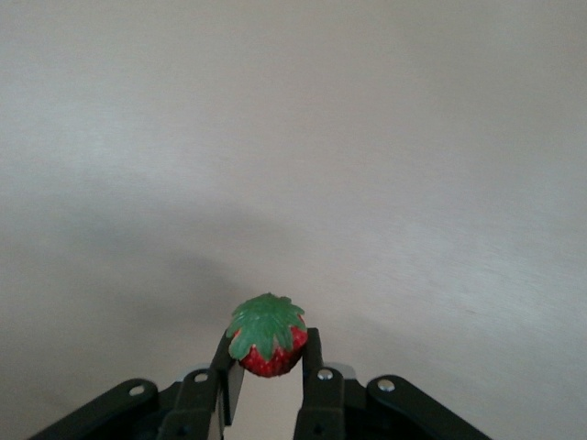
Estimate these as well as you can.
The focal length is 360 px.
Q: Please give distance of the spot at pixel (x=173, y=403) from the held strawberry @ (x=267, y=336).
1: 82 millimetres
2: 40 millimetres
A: 2
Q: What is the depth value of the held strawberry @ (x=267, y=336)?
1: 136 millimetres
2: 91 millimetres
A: 1
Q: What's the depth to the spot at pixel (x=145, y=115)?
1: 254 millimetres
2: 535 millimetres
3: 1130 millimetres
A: 1
